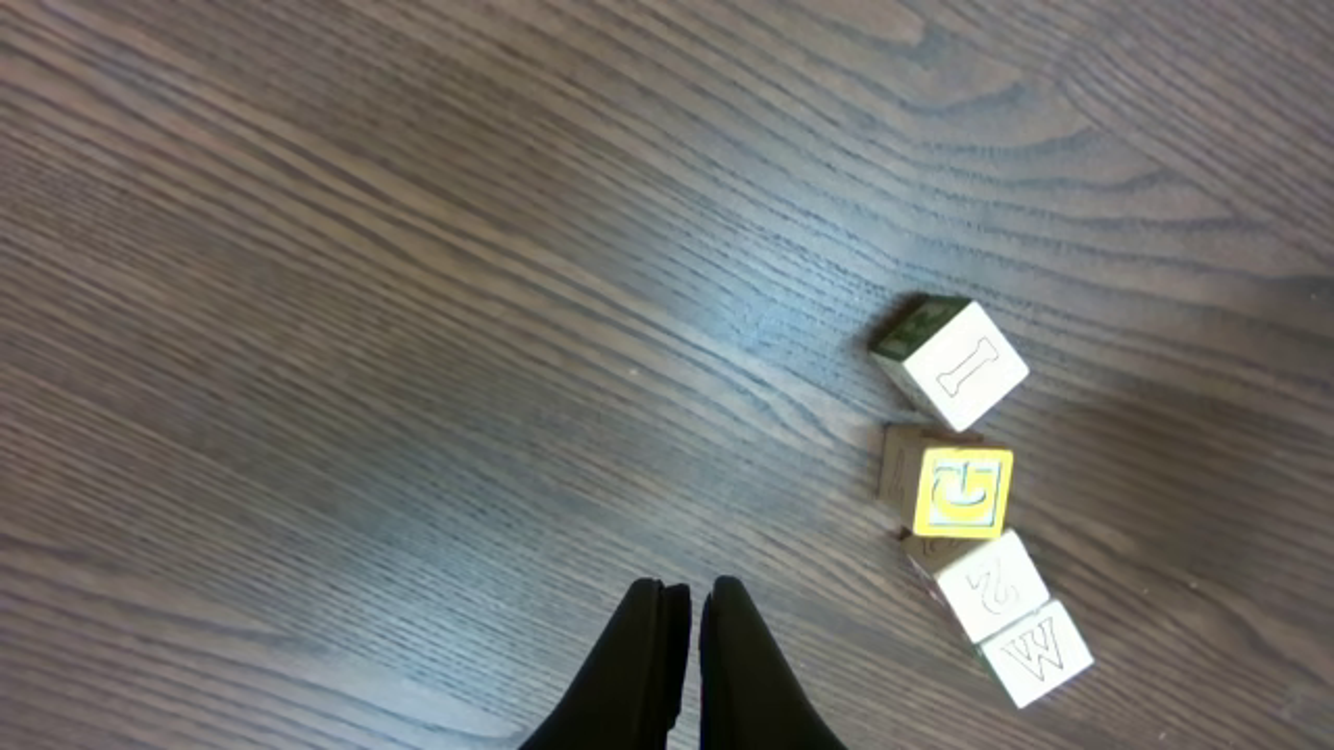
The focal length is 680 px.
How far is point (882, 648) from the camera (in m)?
0.26
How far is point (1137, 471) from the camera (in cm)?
25.0
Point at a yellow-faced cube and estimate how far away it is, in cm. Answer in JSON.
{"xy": [947, 471], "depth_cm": 21.2}
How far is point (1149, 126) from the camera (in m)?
0.23
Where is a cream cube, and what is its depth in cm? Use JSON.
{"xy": [980, 573], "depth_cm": 21.8}
